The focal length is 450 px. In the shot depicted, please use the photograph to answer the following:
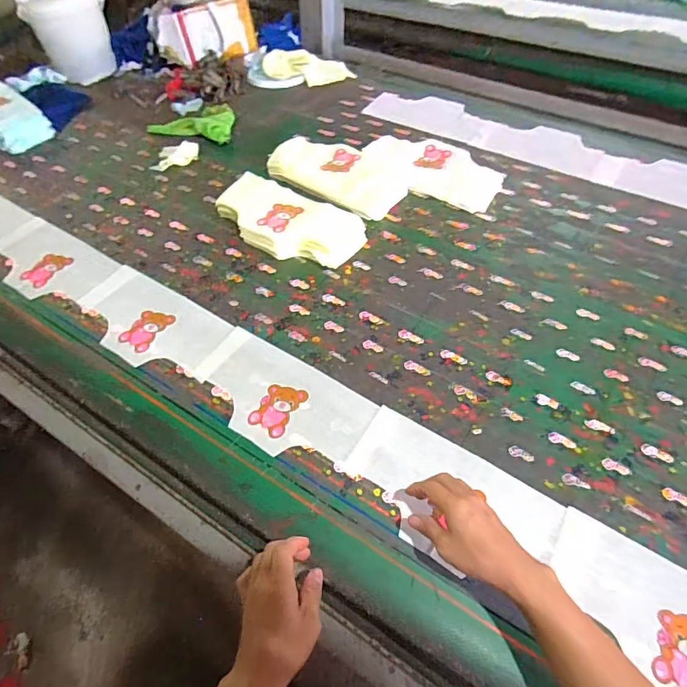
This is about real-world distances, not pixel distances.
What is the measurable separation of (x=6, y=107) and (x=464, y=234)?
3.649 ft

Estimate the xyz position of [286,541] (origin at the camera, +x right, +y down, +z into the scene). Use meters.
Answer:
(-0.060, 0.211, 0.457)

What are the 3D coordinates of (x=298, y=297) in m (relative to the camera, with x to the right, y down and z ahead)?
(-0.080, -0.079, 0.800)

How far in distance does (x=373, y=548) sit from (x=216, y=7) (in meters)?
1.362

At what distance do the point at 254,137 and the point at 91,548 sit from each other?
136.7cm

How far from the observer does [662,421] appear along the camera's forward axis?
2.142 feet

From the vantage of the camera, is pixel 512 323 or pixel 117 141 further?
pixel 117 141

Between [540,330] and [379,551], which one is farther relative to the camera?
[540,330]

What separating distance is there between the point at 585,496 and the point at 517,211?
57.6 centimetres

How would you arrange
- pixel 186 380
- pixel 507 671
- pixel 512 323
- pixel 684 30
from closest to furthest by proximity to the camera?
pixel 507 671 < pixel 186 380 < pixel 512 323 < pixel 684 30

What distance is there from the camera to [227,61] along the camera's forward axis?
1253 millimetres

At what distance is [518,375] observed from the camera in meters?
0.699

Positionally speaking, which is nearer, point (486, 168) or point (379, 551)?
point (379, 551)

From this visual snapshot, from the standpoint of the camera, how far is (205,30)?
1.238 m

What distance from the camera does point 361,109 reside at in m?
1.184

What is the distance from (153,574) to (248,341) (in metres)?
1.066

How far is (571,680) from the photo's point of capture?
1.241 feet

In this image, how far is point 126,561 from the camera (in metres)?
1.397

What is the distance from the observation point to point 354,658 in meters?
0.488

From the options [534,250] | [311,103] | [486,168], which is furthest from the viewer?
[311,103]

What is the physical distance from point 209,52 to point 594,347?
1.228 metres

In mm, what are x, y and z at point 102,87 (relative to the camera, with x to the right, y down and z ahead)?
(-684, -718, 1303)

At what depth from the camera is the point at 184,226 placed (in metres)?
0.915
